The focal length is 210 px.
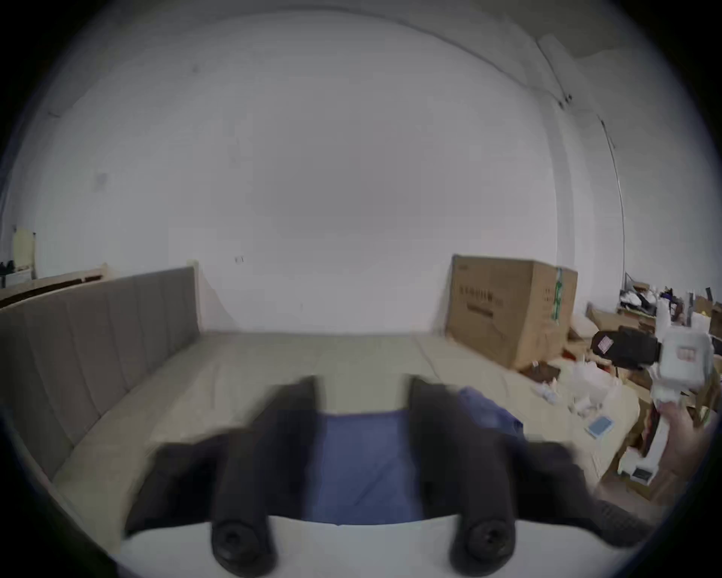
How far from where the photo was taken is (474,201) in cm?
126.8

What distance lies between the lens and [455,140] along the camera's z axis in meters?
1.158

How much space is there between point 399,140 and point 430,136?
234 mm

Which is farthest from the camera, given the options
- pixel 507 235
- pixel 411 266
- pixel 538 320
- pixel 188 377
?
pixel 507 235

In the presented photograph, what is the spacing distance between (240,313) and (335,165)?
38.46 inches

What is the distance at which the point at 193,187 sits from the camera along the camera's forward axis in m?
0.875

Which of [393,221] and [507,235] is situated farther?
[507,235]

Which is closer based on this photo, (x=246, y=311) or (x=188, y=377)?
(x=188, y=377)

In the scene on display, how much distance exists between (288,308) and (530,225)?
6.557 feet

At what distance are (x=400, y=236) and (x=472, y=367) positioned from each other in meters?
0.798

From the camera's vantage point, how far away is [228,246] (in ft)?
3.261

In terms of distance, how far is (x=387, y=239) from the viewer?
3.899 ft

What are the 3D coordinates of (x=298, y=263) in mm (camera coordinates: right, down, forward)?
(-335, -141, 1099)

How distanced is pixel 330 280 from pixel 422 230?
624 millimetres

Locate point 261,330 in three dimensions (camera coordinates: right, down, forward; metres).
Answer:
(-0.562, 0.230, 1.103)

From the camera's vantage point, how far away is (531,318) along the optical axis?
746 mm

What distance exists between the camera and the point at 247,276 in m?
1.045

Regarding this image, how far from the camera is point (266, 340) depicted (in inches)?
39.03

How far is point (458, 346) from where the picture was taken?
3.509 ft

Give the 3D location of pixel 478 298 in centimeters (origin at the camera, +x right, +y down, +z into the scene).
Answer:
(64.4, 4.9, 106.8)

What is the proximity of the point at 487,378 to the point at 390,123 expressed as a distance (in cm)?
146.7

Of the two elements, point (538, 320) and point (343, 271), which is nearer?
point (538, 320)

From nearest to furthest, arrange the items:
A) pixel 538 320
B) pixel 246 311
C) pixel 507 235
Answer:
pixel 538 320, pixel 246 311, pixel 507 235
